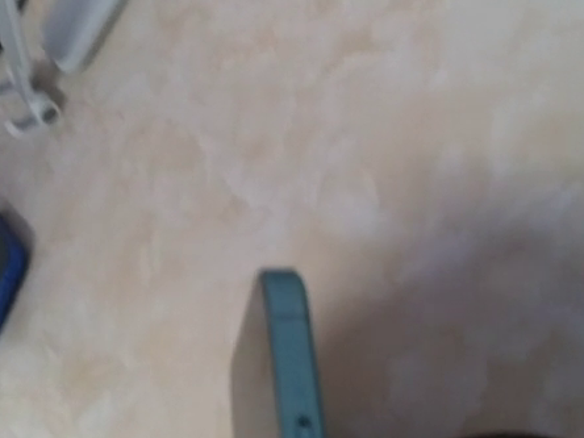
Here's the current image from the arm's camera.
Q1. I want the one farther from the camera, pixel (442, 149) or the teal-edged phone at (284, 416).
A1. That would be pixel (442, 149).

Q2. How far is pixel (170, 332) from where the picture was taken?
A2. The depth is 0.23 metres.

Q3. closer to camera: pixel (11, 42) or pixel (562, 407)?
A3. Looks like pixel (562, 407).

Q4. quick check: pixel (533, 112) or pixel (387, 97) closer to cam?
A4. Pixel (533, 112) is nearer the lens.

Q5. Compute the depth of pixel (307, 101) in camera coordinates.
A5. I'd say 0.22 metres.

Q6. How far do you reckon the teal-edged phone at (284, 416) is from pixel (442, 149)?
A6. It comes to 0.10 metres.

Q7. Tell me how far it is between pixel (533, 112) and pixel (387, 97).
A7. Somewhere around 0.05 metres.

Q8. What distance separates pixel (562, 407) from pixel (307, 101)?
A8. Somewhere around 0.12 metres.

